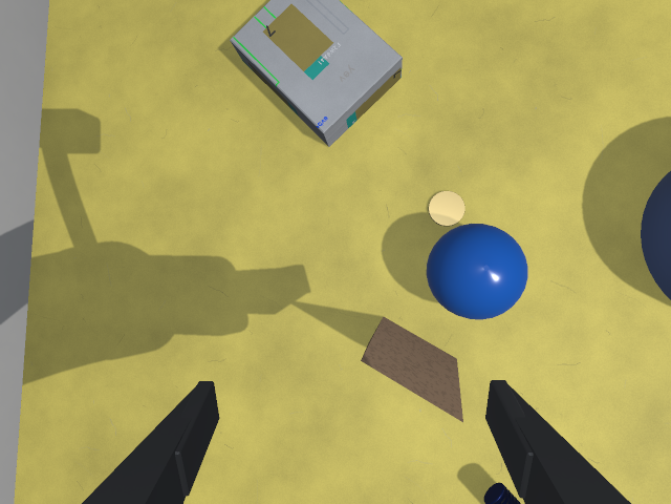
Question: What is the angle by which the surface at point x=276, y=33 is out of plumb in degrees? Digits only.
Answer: 90

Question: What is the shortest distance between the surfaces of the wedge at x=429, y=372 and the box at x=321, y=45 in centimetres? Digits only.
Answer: 12

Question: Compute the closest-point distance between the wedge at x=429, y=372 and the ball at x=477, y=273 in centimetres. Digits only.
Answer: 3

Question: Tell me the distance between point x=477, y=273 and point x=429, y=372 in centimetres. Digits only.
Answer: 6

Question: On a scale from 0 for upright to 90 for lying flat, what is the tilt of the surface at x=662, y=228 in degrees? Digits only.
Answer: 1

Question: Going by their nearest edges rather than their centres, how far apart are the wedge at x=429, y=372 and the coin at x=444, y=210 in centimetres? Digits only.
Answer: 7

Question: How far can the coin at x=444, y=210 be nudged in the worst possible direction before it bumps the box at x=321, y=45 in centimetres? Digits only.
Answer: 8

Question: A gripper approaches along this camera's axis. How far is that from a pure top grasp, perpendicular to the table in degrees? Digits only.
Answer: 10

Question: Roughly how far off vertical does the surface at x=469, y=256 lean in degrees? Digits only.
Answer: 68

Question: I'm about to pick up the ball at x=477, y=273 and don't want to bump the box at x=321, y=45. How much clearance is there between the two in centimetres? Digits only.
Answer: 10

